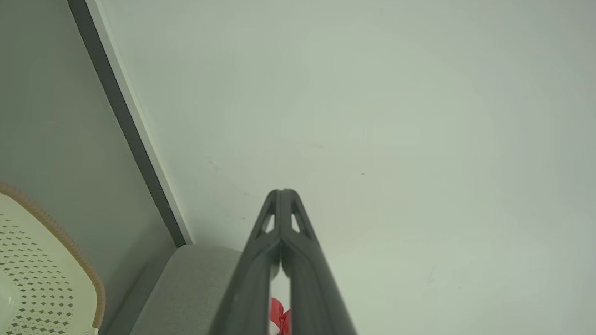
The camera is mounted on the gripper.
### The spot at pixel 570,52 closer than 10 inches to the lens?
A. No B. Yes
A

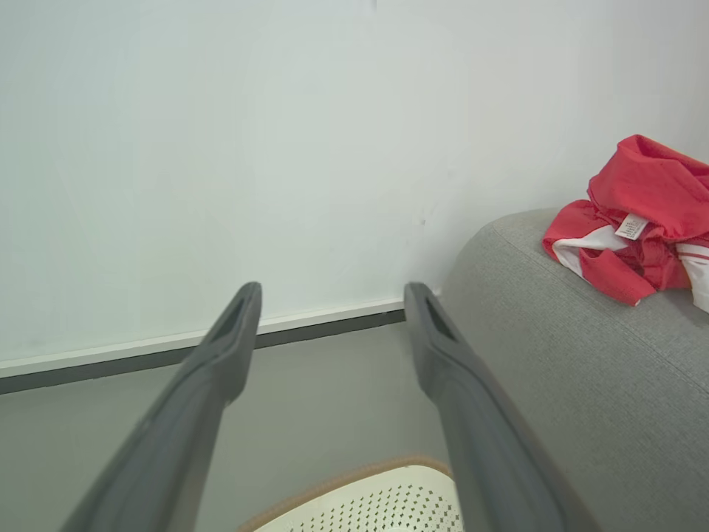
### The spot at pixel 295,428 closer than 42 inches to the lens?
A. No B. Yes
B

